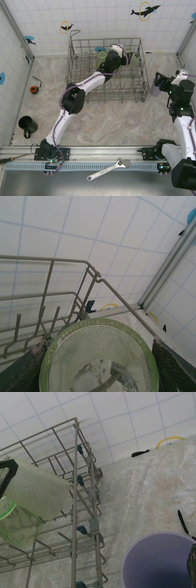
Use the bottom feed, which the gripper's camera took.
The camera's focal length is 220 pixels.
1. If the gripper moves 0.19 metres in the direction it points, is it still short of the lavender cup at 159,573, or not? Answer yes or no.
no
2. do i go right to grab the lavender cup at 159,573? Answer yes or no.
yes
